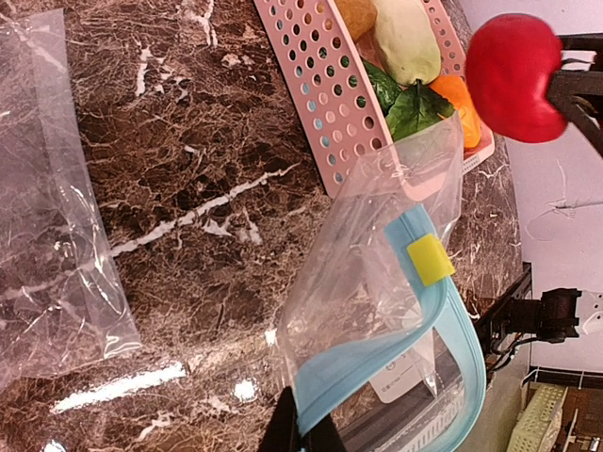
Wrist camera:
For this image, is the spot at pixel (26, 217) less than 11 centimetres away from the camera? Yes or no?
No.

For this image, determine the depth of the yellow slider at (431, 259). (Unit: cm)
The depth is 9.2 centimetres.

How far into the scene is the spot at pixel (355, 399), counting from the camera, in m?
0.270 metres.

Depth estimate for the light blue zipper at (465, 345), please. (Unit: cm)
It's 9.4 centimetres away.

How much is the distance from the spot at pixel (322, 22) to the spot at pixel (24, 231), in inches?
The distance is about 9.0 inches.

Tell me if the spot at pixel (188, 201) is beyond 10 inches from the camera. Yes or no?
No.

